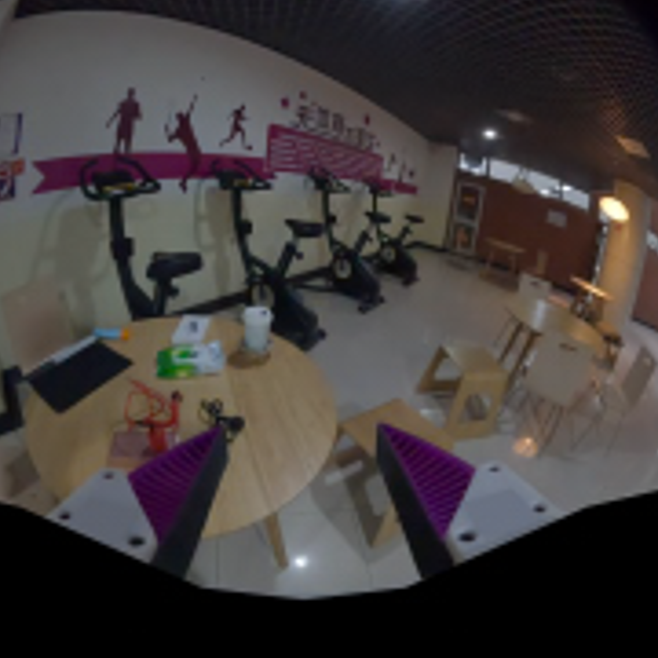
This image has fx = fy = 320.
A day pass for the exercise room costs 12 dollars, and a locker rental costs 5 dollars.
**Guess how far the surface at 100,440 is from the lens. Tell me briefly.**
Somewhere near 0.56 m.

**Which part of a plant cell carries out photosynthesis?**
Photosynthesis takes place in the chloroplasts.

**What's the as-the-crow-flies distance from the round wooden table near 122,414 to the surface at 425,356? Tell me briefly.**
Close to 2.59 m.

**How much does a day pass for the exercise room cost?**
A day pass costs 12 dollars.

**I'd like the distance from the camera to the surface at 129,111. Tell me briefly.**
1.51 m, roughly.

**camera to the round wooden table near 122,414 distance pls
Tell me briefly.**
Close to 0.66 m.

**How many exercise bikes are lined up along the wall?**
There are four exercise bikes along the wall.

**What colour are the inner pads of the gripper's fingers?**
Purple

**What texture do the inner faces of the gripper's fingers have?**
Ridged, with parallel grooves

